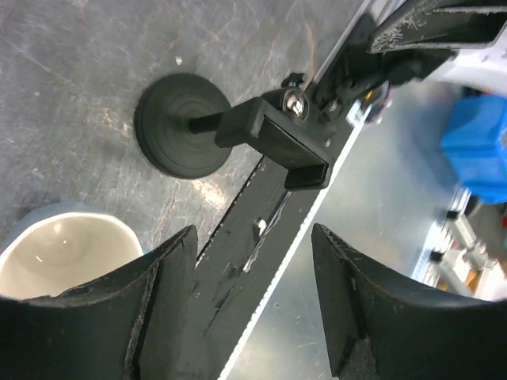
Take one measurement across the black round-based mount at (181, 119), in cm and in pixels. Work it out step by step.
Real size ≈ 10.9 cm
Edge pixels: (181, 73), (183, 177)
Apparent size = √((183 - 181)² + (177 - 73)²) = 104 px
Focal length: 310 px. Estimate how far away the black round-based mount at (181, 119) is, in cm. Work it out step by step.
Distance = focal length · real size / apparent size = 310 · 10.9 / 104 = 32.5 cm
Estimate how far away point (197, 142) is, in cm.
33.0
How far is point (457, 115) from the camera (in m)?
0.696
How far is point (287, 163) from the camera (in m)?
0.210
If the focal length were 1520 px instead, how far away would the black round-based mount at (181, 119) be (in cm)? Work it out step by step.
Distance = focal length · real size / apparent size = 1520 · 10.9 / 104 = 159.3 cm
